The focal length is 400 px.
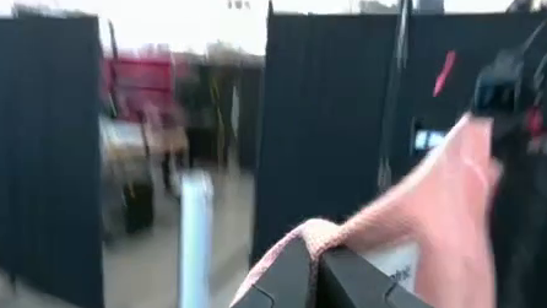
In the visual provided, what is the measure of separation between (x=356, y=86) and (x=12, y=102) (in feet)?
3.646

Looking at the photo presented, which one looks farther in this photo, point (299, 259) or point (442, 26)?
point (442, 26)

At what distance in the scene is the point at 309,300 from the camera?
2.76 inches

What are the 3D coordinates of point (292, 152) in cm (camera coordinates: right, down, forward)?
(5.0, -0.2, 103.9)

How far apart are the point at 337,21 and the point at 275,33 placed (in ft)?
0.525

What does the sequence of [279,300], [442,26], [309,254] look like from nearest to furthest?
[279,300]
[309,254]
[442,26]

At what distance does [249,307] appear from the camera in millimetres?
63

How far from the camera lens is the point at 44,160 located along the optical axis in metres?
1.308

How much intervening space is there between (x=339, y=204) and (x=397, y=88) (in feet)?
1.027

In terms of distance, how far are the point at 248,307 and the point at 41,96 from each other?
141.7 centimetres

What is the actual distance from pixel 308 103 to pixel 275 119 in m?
0.098

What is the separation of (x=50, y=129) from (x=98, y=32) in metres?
0.361

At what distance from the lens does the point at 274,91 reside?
1.040m

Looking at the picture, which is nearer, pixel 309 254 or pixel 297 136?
pixel 309 254

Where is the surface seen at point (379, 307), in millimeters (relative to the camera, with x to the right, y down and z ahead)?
(18, 25, 63)

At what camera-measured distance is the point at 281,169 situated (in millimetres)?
1056

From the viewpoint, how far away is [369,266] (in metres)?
0.080

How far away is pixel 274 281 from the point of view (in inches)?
2.87

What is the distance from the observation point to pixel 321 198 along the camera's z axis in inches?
40.12

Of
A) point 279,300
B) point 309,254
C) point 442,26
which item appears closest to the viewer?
point 279,300

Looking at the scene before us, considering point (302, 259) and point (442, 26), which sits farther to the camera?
point (442, 26)

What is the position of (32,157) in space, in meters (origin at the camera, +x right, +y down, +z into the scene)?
(-0.801, 0.014, 1.330)

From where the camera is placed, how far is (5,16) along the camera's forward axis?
127.9 centimetres
